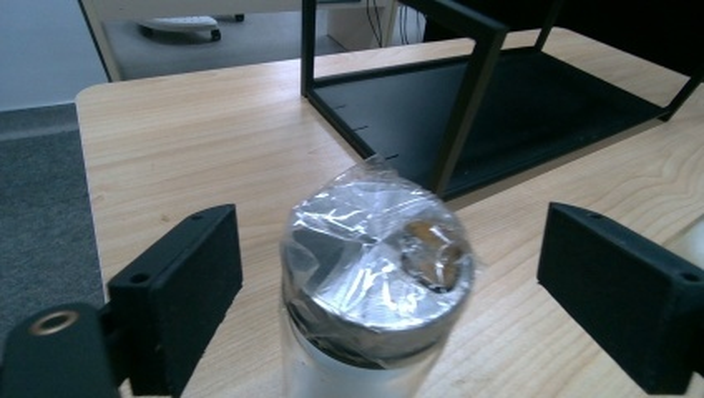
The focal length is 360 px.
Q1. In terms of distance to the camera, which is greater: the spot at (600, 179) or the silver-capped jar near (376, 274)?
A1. spot at (600, 179)

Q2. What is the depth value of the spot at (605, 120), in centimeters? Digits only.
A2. 39.6

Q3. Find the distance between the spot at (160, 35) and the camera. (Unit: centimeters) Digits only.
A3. 204.3

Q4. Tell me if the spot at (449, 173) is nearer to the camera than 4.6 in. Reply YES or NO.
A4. NO

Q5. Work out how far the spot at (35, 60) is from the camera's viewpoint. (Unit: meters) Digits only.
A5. 1.216

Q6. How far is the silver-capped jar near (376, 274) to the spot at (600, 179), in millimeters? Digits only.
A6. 327

